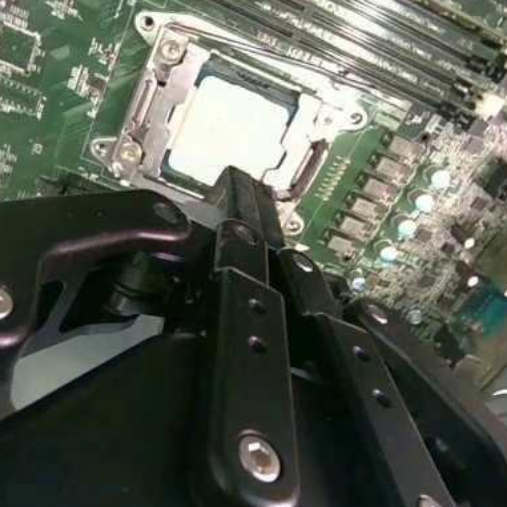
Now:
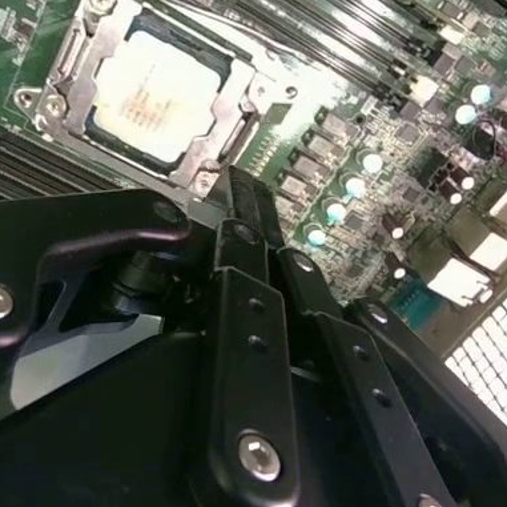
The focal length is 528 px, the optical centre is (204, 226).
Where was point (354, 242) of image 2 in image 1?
[424, 254]
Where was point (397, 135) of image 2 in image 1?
[462, 148]
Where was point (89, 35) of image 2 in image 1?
[161, 84]
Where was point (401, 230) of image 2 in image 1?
[472, 240]
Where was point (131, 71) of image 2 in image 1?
[202, 114]
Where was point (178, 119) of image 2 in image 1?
[250, 154]
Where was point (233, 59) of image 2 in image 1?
[300, 93]
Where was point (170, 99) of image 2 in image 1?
[241, 136]
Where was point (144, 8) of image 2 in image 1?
[212, 54]
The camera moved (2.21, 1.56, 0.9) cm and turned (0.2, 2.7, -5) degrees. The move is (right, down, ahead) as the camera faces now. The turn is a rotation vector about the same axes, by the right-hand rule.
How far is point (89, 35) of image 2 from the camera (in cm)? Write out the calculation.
Same point in image 1: (161, 84)
Lens distortion: small
With the camera's turn undone = (161, 84) rotated by (-0.2, -2.7, 5) degrees = (148, 81)
Disparity in x = 148 − 89 = 59 px
Pixels from centre = 148 − 204 = -56 px
Depth = (focal length × move right − pixels from centre × move ahead) ÷ disparity = (528 × 2.21 − (-56) × 0.9) ÷ 59 = (1166.88 − (-50.4)) ÷ 59 = 1217.28 ÷ 59 = 20.6 cm
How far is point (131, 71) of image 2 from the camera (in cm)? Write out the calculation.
Same point in image 1: (202, 114)
Lens distortion: small
With the camera's turn undone = (202, 114) rotated by (-0.2, -2.7, 5) degrees = (187, 115)
Disparity in x = 187 − 131 = 56 px
Pixels from centre = 187 − 204 = -17 px
Depth = (focal length × move right − pixels from centre × move ahead) ÷ disparity = (528 × 2.21 − (-17) × 0.9) ÷ 56 = (1166.88 − (-15.3)) ÷ 56 = 1182.18 ÷ 56 = 21.1 cm
